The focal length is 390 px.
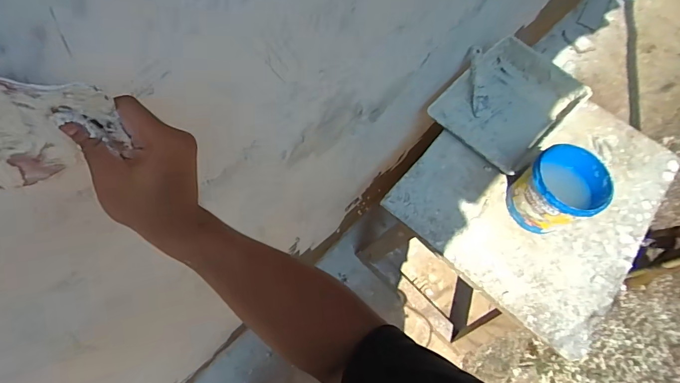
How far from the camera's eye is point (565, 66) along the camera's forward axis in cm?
204.7

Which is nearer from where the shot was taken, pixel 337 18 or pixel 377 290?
pixel 337 18

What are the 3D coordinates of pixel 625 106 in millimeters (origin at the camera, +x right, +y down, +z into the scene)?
(1410, -419, 1934)

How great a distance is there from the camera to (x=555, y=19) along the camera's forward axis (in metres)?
2.05

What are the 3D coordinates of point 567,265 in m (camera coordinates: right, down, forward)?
(0.545, 0.178, 0.942)

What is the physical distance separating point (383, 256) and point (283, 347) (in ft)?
3.38

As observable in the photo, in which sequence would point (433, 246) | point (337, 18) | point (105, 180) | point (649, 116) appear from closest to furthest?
point (105, 180) < point (337, 18) < point (433, 246) < point (649, 116)

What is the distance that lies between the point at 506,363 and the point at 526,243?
655mm

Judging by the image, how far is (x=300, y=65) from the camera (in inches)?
19.68

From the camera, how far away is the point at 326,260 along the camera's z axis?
1.35m

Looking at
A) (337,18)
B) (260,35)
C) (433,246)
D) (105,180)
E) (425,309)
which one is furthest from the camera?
(425,309)

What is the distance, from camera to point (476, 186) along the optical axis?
0.99 meters

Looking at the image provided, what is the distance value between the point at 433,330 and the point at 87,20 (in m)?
1.30

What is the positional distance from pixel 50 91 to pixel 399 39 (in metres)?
0.57

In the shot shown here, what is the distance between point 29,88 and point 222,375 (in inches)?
45.92

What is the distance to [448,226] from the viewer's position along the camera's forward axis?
36.91 inches

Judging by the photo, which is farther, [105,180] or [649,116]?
[649,116]

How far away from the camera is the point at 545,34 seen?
210.8 centimetres

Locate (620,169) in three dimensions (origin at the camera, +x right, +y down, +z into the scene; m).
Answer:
(0.783, -0.062, 1.094)

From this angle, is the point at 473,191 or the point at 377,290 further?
the point at 377,290

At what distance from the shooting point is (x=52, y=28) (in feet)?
0.83

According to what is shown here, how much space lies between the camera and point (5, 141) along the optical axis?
26.5 cm

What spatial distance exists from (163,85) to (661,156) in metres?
1.30
